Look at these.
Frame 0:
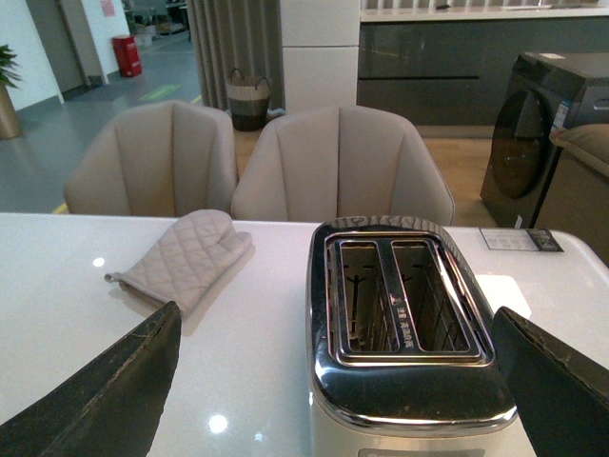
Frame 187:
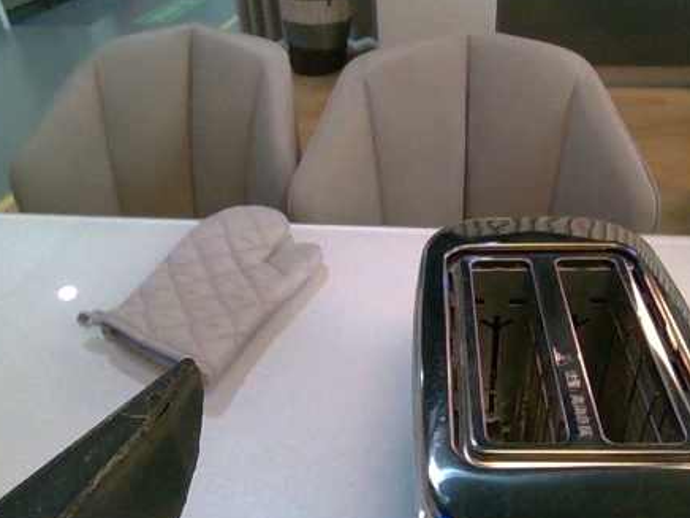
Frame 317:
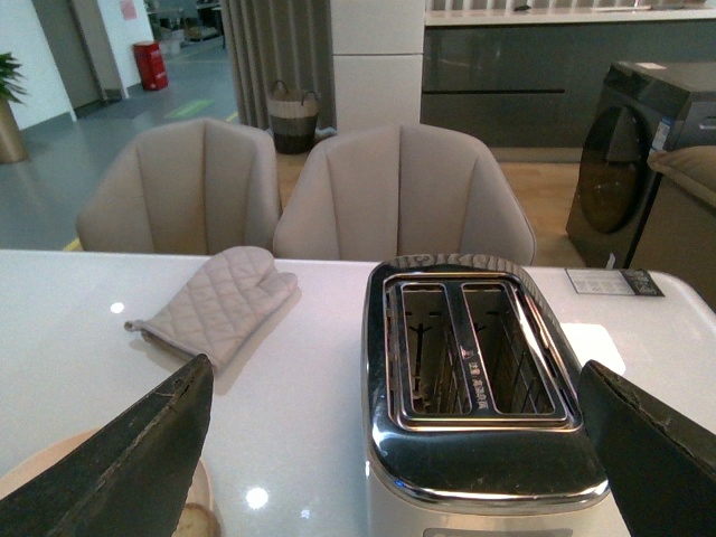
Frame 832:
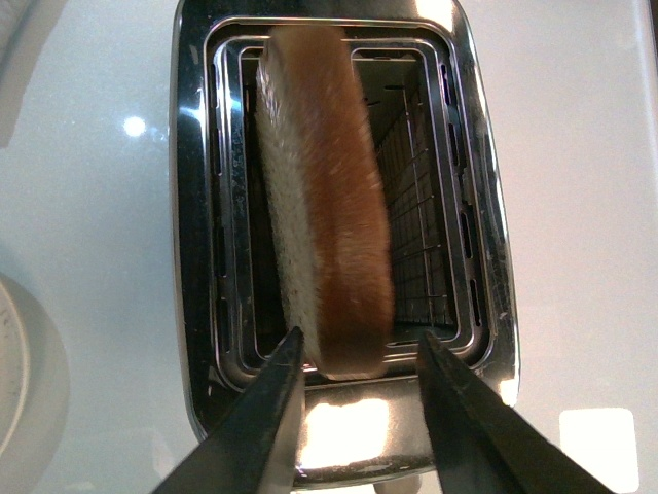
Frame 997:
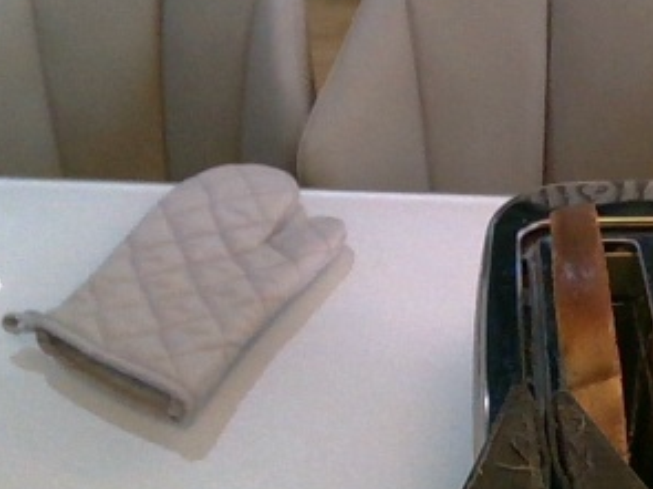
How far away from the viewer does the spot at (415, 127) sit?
Close to 89.8 cm.
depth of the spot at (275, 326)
It's about 66.7 cm away.
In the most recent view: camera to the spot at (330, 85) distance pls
Its depth is about 88.2 cm.
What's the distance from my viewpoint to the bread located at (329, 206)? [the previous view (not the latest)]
It's 10.7 cm away.
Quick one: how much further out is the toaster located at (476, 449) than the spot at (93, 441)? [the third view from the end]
Depth difference is 18.8 cm.
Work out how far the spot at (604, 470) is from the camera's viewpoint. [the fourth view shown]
The camera is 39.0 cm from the spot at (604, 470).
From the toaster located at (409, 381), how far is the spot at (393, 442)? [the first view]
The distance is about 4.0 cm.
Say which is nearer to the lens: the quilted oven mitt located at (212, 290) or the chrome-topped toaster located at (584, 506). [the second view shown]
The chrome-topped toaster, I think.
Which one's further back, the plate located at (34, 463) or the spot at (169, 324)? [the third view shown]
That's the spot at (169, 324).
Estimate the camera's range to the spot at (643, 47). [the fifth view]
Somewhere near 85.7 cm.
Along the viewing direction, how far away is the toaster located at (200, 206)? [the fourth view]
About 17.4 cm from the camera.
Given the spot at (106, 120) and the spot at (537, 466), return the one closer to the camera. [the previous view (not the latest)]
Closer: the spot at (537, 466)
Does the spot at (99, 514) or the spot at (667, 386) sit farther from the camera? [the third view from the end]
Farther: the spot at (667, 386)
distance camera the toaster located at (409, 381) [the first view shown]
Somewhere near 25.9 cm.
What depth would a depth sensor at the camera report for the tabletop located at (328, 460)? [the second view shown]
Estimated at 51.4 cm.
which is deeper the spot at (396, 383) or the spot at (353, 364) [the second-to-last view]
The spot at (396, 383), it's more distant.
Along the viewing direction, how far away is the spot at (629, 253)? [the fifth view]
Its depth is about 38.6 cm.
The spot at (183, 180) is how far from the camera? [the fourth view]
Around 17.6 cm.
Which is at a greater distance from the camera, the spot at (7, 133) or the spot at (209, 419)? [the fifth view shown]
It would be the spot at (7, 133).
